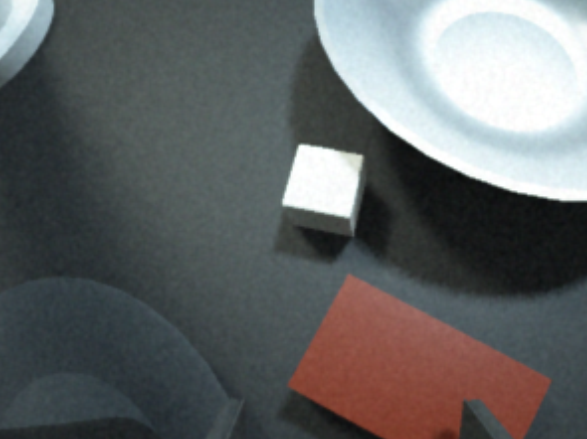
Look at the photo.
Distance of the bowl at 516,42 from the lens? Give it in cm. 19.1cm
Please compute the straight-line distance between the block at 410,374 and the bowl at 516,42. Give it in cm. 15.4cm
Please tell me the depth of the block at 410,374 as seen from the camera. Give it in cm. 13.9cm
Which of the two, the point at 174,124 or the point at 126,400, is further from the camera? the point at 174,124
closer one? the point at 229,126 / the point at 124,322 the point at 124,322
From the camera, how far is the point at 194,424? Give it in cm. 15.4cm
